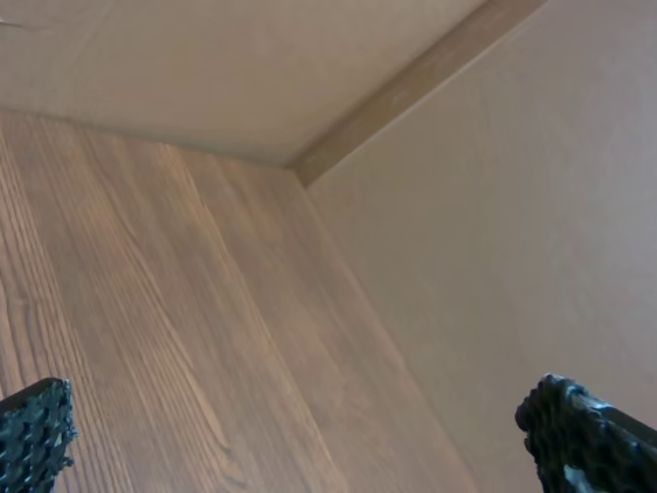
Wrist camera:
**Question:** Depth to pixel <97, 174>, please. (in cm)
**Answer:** about 54.7 cm

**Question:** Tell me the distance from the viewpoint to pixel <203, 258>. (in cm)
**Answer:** about 61.9 cm

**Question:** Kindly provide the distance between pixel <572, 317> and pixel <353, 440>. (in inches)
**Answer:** about 17.7 in

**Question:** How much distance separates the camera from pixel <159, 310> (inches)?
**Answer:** about 19.9 in

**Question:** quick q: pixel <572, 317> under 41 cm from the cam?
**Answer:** no

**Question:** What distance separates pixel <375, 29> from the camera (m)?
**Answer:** about 0.773 m

